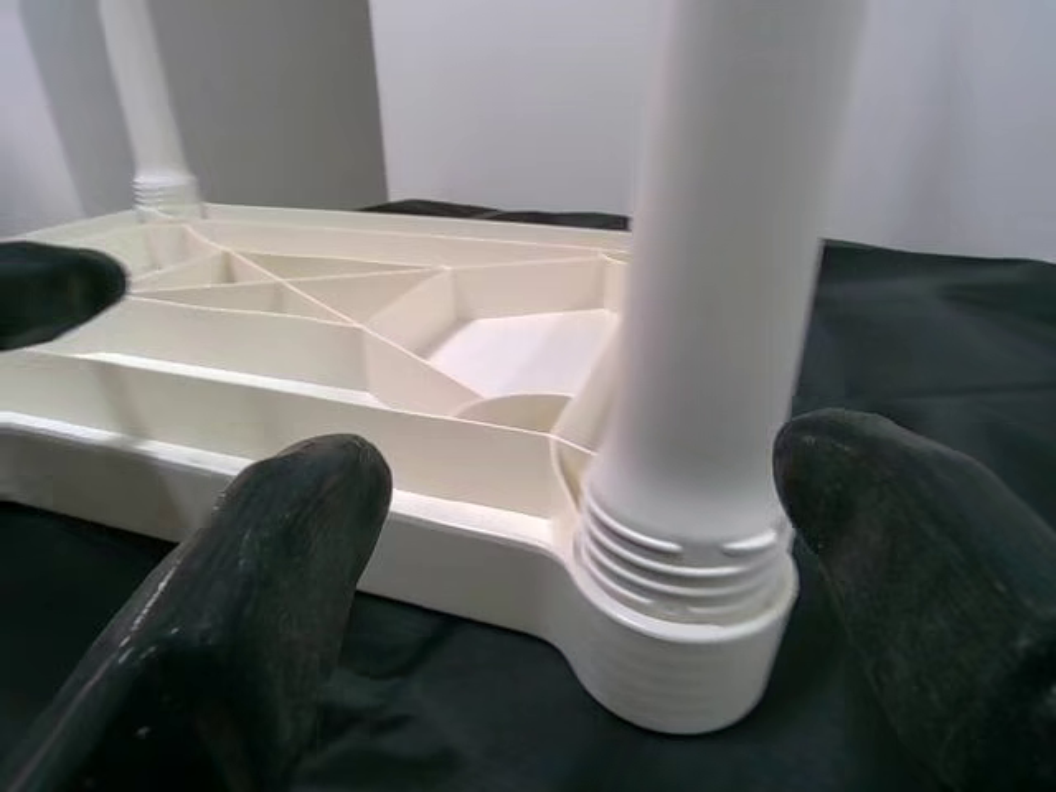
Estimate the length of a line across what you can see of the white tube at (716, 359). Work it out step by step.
Physical span ≈ 3.7 cm
Edges: (623, 348), (798, 369)
Apparent span = √((798 − 623)² + (369 − 348)²) = 176 px
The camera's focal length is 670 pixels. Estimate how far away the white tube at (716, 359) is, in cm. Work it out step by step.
Depth = focal length × physical span ÷ apparent span = 670 × 3.7 ÷ 176 = 14.1 cm
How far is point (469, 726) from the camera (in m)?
0.173
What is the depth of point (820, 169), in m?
0.120
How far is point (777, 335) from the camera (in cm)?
13.2
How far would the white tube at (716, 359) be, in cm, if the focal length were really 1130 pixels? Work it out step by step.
Depth = focal length × physical span ÷ apparent span = 1130 × 3.7 ÷ 176 = 23.8 cm
